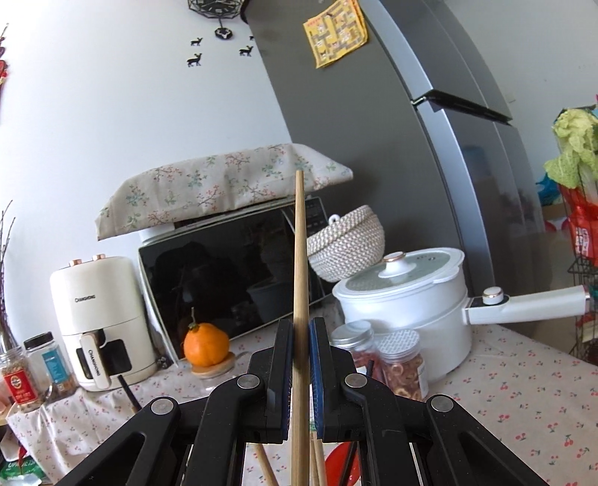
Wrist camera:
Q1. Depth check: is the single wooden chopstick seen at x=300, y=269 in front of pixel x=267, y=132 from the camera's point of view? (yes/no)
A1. yes

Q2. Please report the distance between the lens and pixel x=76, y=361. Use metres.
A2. 0.44 m

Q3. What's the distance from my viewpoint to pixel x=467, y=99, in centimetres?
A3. 62 cm

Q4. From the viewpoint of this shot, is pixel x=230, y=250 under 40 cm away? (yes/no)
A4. no

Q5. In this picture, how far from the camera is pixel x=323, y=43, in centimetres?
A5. 70 cm

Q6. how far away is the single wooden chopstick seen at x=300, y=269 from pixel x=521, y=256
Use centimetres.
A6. 89 cm

